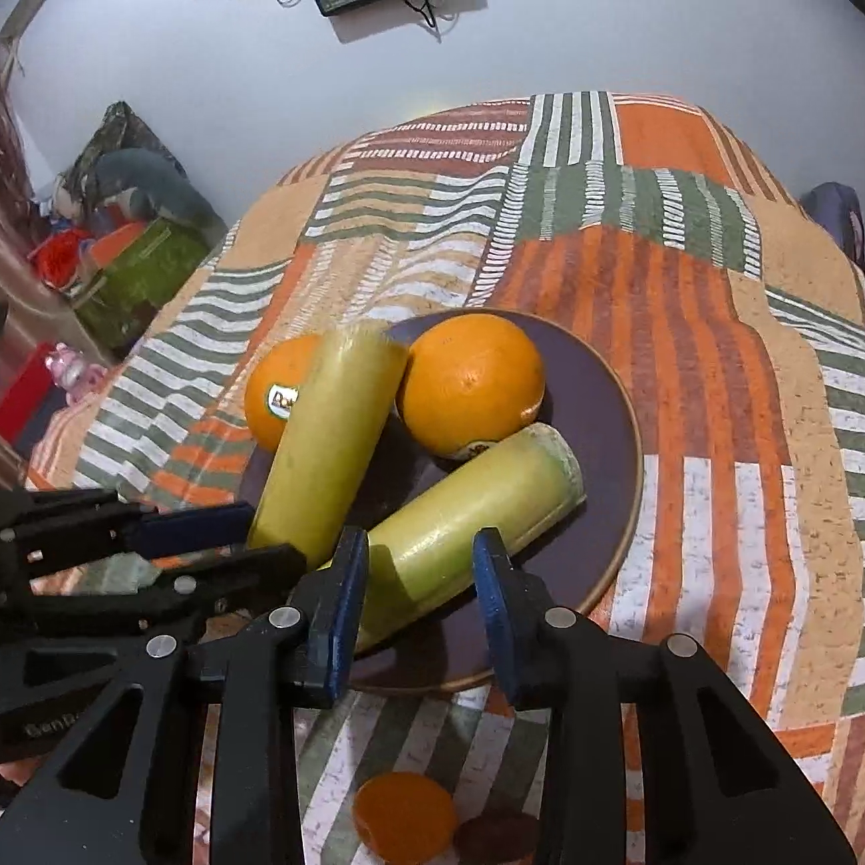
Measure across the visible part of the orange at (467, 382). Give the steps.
True span ≈ 6.1 cm
Endpoints: (402, 419), (534, 345)
Span in pixels = √((534 - 402)² + (419 - 345)²) = 151 px
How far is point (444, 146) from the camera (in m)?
0.366
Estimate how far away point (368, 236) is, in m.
0.329
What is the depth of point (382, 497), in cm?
18.2
